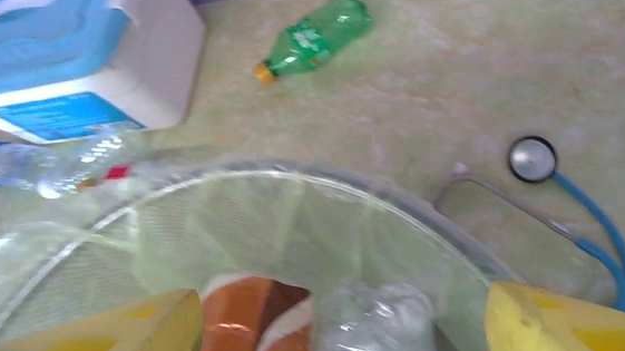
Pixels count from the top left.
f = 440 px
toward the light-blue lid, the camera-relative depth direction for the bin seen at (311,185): farther
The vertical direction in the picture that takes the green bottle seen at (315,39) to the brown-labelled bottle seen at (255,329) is down.
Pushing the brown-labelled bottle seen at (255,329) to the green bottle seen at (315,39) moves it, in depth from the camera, farther
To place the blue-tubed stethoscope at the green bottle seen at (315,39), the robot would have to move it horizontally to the left in the image.
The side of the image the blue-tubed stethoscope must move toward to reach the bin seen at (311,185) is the left.
